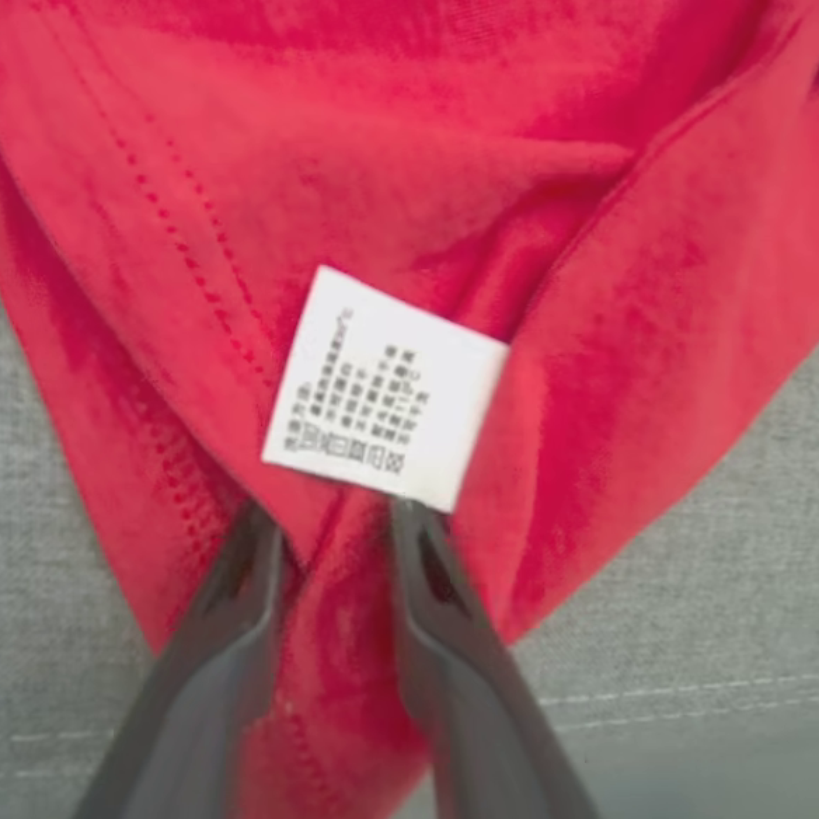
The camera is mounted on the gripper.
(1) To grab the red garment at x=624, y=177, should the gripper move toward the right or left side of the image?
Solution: right
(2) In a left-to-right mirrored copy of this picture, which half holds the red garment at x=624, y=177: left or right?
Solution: left
